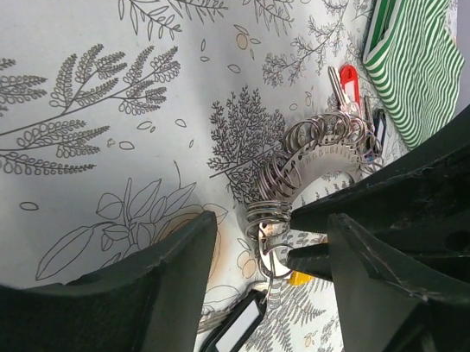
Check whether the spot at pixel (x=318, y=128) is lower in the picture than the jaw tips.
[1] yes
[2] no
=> 2
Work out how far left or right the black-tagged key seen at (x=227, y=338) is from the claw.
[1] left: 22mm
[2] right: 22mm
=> 1
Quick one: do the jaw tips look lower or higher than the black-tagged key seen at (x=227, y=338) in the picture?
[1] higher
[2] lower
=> 1
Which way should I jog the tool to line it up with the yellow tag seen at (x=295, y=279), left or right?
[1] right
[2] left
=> 1
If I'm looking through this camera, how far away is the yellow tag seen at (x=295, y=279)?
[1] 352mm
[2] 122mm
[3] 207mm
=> 3
